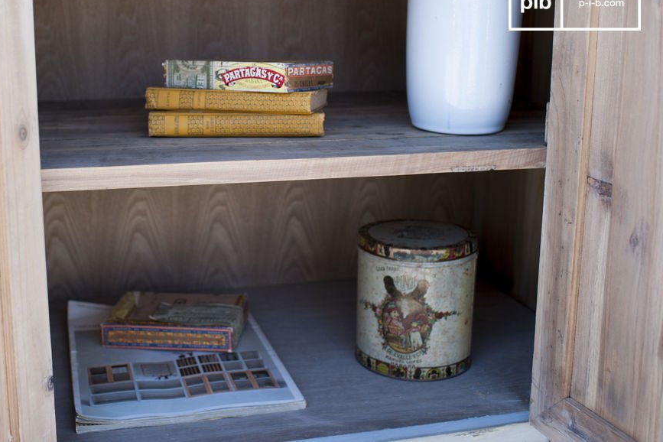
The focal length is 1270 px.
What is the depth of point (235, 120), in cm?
162.4
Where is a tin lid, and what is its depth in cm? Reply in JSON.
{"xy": [417, 241], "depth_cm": 170.5}
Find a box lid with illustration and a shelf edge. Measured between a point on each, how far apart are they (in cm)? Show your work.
Box lid with illustration: at (177, 322), depth: about 180.9 cm
Shelf edge: at (286, 168), depth: about 149.6 cm
Difference across the image: about 26.4 cm
Depth difference = 180.9 - 149.6 = 31.3 cm
Total distance = sqrt(difference across the image^2 + depth difference^2) = sqrt(26.4^2 + 31.3^2) = 40.9 cm
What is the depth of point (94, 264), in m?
2.012
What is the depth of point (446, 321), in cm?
169.7
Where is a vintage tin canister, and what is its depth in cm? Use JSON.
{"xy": [414, 298], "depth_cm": 167.7}
